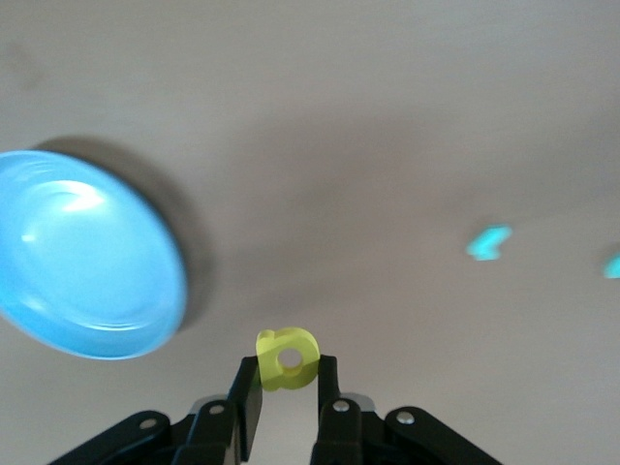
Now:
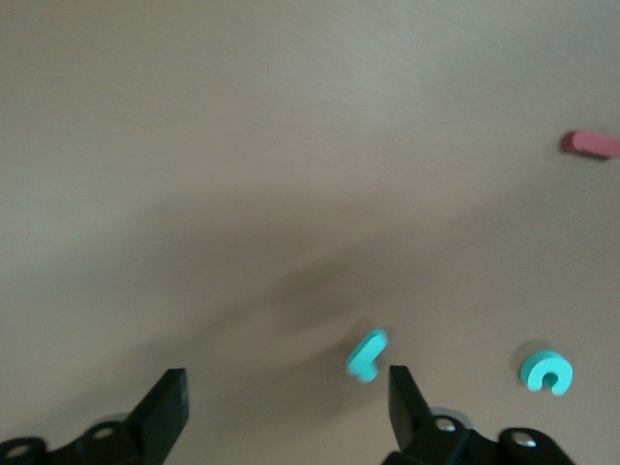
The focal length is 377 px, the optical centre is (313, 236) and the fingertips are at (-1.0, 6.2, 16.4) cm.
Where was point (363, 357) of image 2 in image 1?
[482, 244]
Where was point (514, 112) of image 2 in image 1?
out of view
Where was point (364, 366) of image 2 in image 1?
[484, 250]
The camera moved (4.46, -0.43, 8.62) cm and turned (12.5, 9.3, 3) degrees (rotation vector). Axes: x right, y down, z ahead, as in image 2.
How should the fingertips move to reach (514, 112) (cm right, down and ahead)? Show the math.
Match in image 1: out of view, so can't triangulate
Estimated depth ≈ 17.9 cm
Right of the camera ≈ 9.7 cm
Down from the camera ≈ -6.0 cm
From the fingertips = (right, down, depth) - fingertips = (9.7, -6.0, 17.9) - (-1.0, 6.2, 16.4) = (10.7, -12.2, 1.5) cm
If I closed now, would that point be between the fingertips? no
